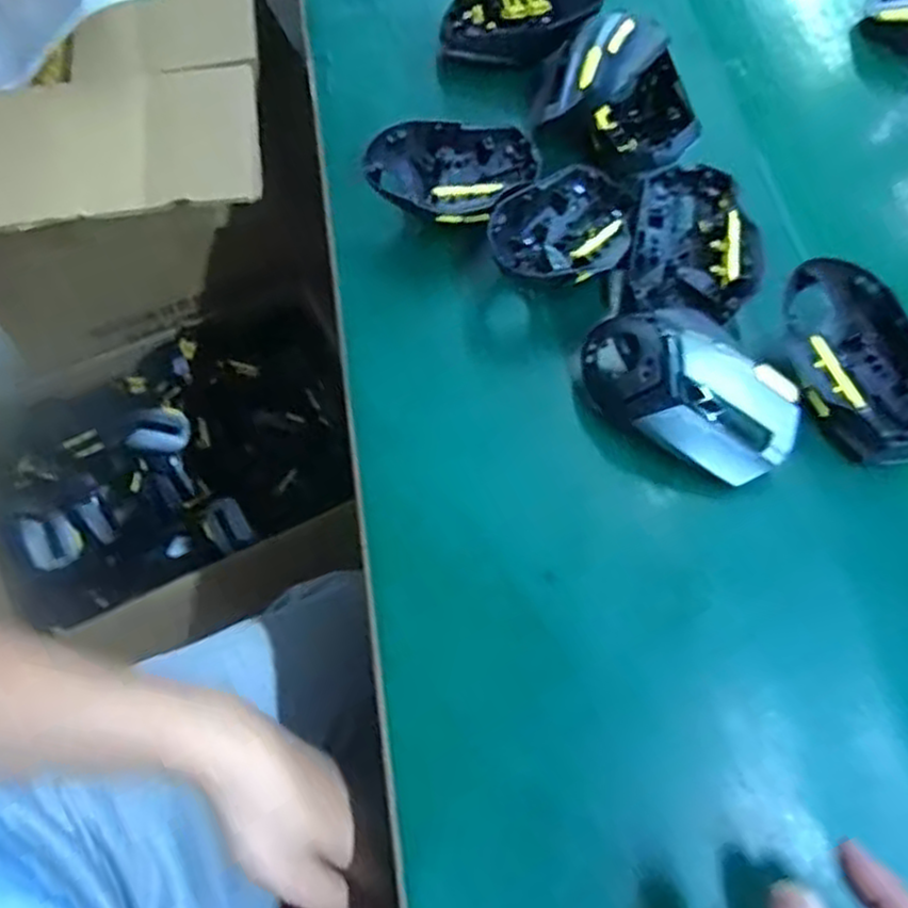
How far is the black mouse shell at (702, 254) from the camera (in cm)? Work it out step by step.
Endpoints: (717, 168), (718, 322)
Physical span ≈ 9.3 cm
Span in the image = √((718 − 717)² + (322 − 168)²) = 154 px
Focal length ≈ 780 px
Depth = focal length × physical span / span in the image = 780 × 9.3 / 154 = 47.1 cm
